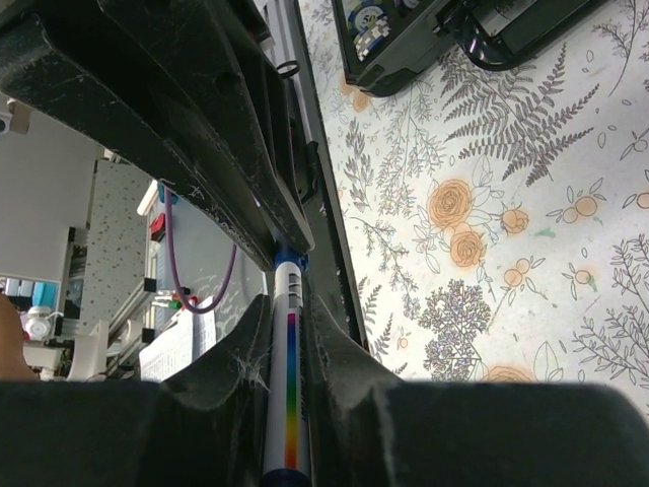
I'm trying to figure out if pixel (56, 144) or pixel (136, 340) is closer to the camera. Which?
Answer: pixel (136, 340)
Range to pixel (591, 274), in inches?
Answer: 10.5
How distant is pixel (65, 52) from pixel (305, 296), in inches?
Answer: 3.8
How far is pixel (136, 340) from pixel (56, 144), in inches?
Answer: 75.3
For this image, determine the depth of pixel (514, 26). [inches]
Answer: 12.3
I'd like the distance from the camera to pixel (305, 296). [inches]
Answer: 5.7
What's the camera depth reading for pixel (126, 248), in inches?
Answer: 90.7
